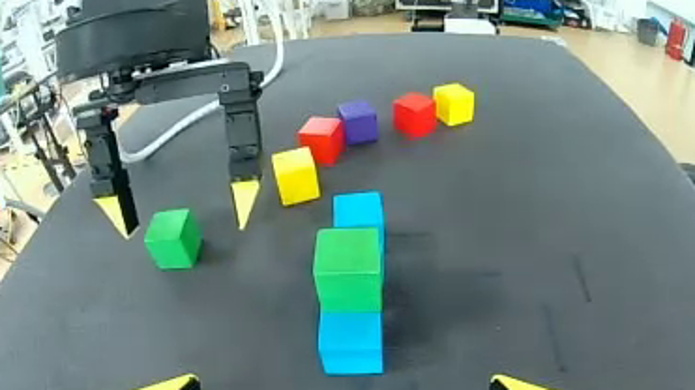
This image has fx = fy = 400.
what's the camera-frame offset from the purple cube @ (x=356, y=115) to the yellow cube @ (x=295, y=167) (left/right, up/down, forward/back)? (Unit: centimeters) Positive means right and down and forward.
(-4.6, +5.7, -5.1)
compared to the yellow cube @ (x=295, y=167), is the green cube @ (x=349, y=267) farther from or closer to the camera?
closer
Is the width of the green cube @ (x=349, y=267) over 7 cm? Write 1 for yes and 0 for no.
0
with the green cube @ (x=349, y=267) as reference, is the purple cube @ (x=356, y=115) up or down in the image
up
